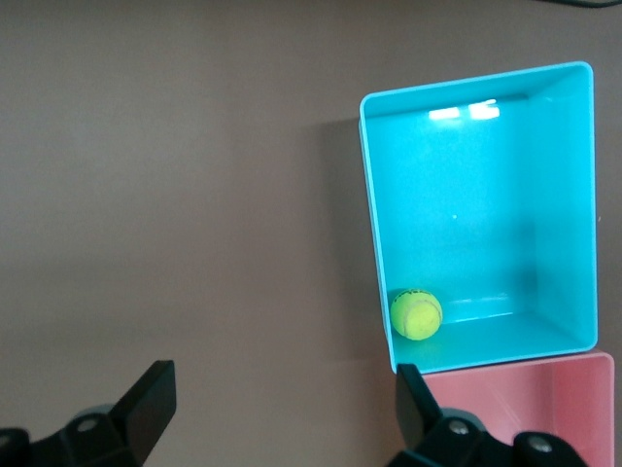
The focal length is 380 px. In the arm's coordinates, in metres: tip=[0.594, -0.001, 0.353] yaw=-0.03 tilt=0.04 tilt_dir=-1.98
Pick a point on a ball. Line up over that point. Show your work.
Ball: pixel (417, 313)
Spot straight below the gripper: (306, 239)
Error right in the image ≈ 0.139 m
Error up in the image ≈ -0.087 m
Image right, in the arm's axes = (cos(yaw), sin(yaw)) = (cos(-0.03), sin(-0.03)) = (1.000, -0.030)
Image up, in the arm's axes = (-sin(yaw), cos(yaw)) = (0.030, 1.000)
Move = error right · image right + error up · image up = 0.139 · (1.000, -0.030) + (-0.087) · (0.030, 1.000) = (0.136, -0.091) m
Target = tip + move = (0.594, -0.001) + (0.136, -0.091) = (0.730, -0.092) m
Length of the move = √(0.136² + (-0.091)²) = 0.164 m
Lined up before moving (within 0.02 m)? 0.164 ≥ 0.02, so no
